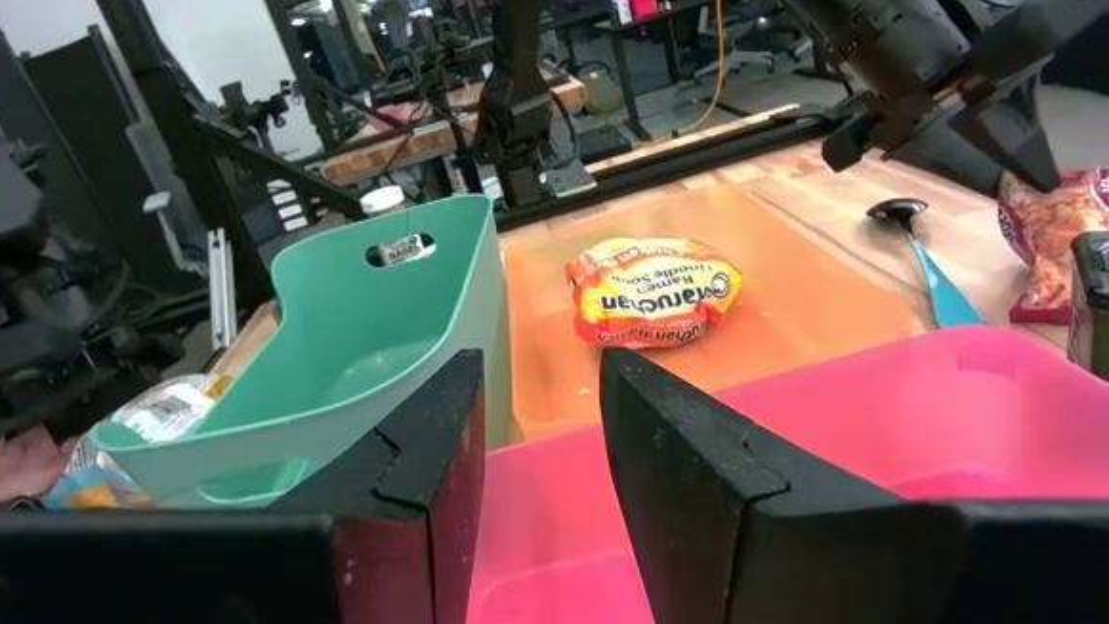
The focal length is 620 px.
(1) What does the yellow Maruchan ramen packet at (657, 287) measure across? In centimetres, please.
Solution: 11.1 cm
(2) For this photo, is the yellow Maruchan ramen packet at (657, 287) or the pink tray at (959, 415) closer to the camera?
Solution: The pink tray
